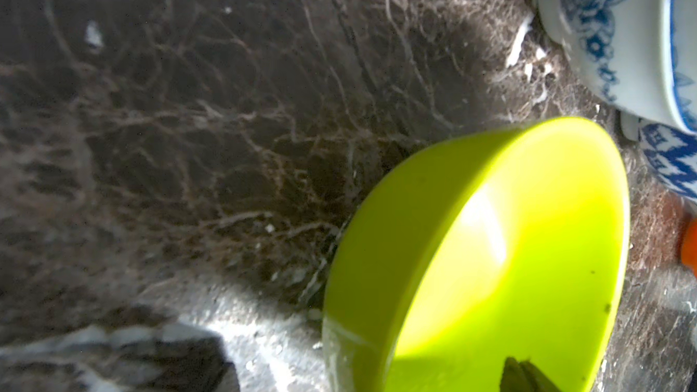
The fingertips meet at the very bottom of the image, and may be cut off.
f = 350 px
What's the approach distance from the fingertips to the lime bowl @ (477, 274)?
~4.9 cm
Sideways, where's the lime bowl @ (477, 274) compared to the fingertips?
right: 4.4 cm
